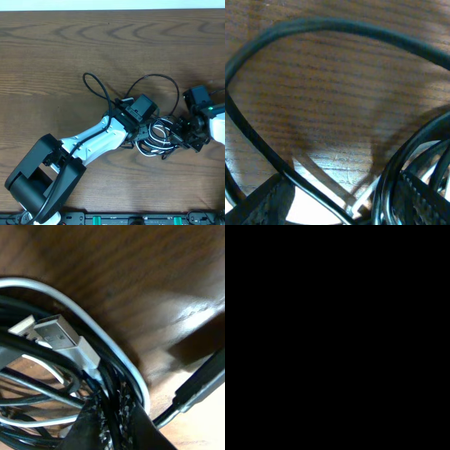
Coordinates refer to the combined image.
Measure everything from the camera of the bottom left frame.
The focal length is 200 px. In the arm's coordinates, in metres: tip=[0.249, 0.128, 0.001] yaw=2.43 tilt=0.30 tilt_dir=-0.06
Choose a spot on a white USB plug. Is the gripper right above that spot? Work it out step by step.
White USB plug: pixel (60, 334)
Going straight down, the gripper lands at: (113, 384)
Gap right in the image ≈ -0.019 m
Gap up in the image ≈ 0.036 m
Image right, in the arm's axes = (cos(yaw), sin(yaw)) = (cos(2.43), sin(2.43)) = (-0.757, 0.653)
Image up, in the arm's axes = (-sin(yaw), cos(yaw)) = (-0.653, -0.757)
Move = gap right × image right + gap up × image up = -0.019 × (-0.757, 0.653) + 0.036 × (-0.653, -0.757) = (-0.009, -0.040) m
Goal = tip + move = (0.249, 0.128) + (-0.009, -0.040) = (0.240, 0.088) m
Distance to move = √((-0.009)² + (-0.040)²) = 0.041 m
Lined up (within 0.02 m)? 0.041 ≥ 0.02, so no
